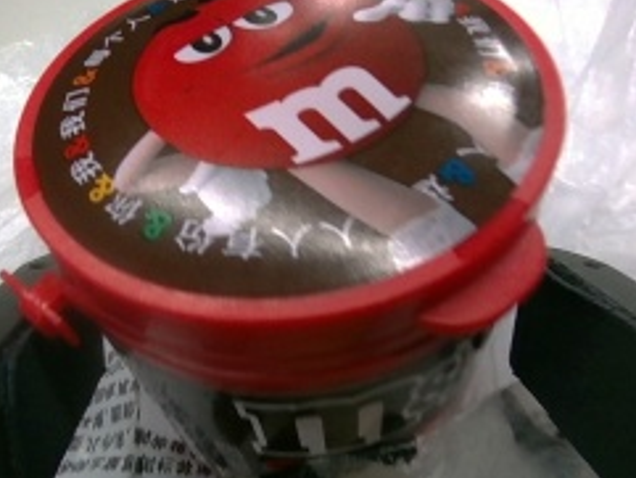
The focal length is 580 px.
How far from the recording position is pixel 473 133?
0.06m

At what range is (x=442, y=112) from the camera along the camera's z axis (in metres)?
0.06

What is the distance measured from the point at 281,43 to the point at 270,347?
0.108ft

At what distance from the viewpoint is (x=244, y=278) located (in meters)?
0.05

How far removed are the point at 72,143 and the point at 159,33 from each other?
0.058 feet

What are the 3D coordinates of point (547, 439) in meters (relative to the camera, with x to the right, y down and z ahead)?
(0.038, 0.033, 0.096)

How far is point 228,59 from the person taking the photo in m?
0.06

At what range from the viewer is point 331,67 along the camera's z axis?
60 millimetres

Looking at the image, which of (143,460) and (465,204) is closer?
(465,204)

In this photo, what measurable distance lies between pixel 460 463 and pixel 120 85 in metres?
0.08

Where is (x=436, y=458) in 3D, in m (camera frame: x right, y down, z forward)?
(0.021, 0.039, 0.101)

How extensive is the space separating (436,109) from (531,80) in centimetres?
1.1

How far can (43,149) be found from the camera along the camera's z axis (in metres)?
0.06

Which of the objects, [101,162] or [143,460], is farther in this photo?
[143,460]

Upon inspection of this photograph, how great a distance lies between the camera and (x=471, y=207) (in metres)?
0.05

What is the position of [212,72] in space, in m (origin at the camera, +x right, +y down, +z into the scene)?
(-0.011, -0.017, 0.060)

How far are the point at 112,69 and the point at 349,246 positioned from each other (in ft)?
0.12

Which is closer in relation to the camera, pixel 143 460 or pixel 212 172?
pixel 212 172

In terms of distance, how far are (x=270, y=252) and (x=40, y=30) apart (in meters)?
0.17

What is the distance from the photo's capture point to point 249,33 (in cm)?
6.4

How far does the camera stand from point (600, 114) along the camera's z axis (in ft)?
0.53
